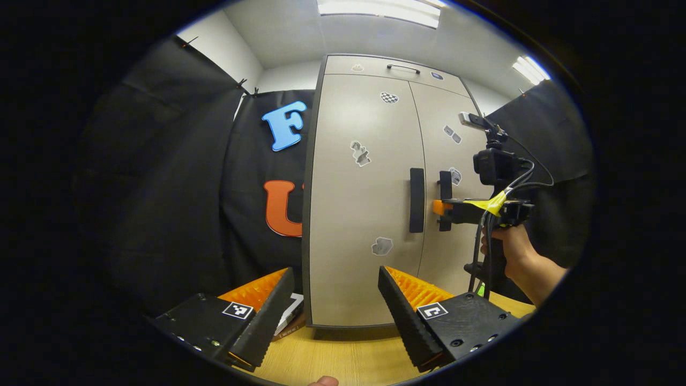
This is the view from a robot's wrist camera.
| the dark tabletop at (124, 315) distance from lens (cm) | Dark tabletop not found |
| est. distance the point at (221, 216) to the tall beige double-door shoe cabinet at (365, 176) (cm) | 68 |
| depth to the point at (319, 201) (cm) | 33 |
